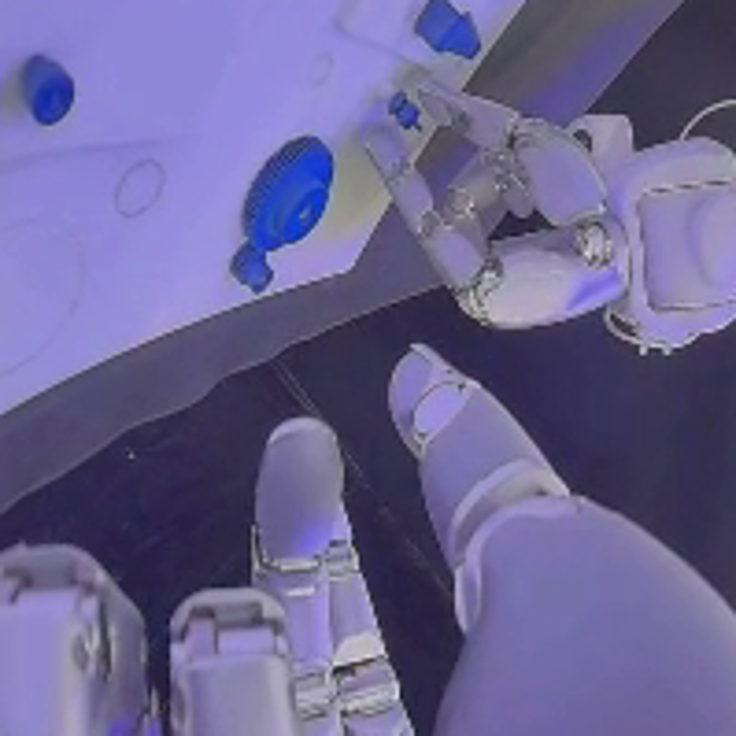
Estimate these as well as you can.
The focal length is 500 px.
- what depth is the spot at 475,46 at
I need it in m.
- around 0.299m
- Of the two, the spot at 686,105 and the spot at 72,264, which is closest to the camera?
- the spot at 72,264
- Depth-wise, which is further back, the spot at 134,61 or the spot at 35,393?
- the spot at 35,393
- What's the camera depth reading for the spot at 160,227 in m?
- around 0.247m
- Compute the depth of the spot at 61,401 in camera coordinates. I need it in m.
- around 0.258m
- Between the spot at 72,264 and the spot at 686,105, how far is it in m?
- around 0.761m
